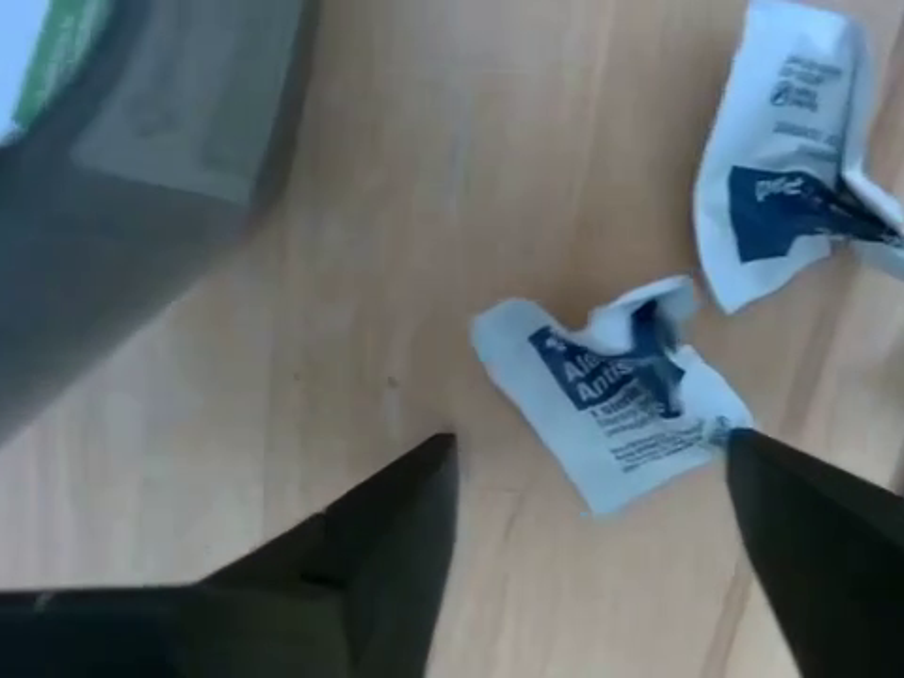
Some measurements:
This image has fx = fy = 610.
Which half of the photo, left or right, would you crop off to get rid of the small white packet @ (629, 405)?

Right

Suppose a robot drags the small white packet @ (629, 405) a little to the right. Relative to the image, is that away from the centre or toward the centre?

Away from the centre

